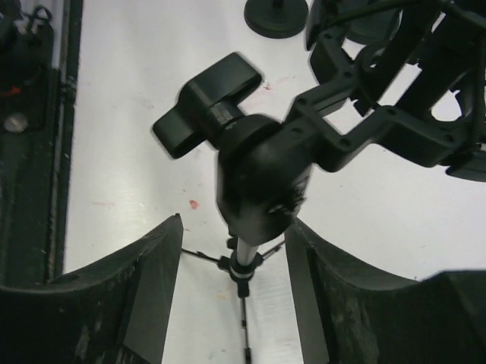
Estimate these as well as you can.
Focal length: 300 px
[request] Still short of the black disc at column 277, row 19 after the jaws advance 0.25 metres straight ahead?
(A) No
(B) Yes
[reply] (B)
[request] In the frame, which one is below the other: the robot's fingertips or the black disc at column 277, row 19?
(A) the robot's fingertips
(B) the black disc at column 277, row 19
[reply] (A)
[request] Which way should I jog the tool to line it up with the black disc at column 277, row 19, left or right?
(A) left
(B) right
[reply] (B)
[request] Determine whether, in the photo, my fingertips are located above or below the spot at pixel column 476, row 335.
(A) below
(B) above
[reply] (B)
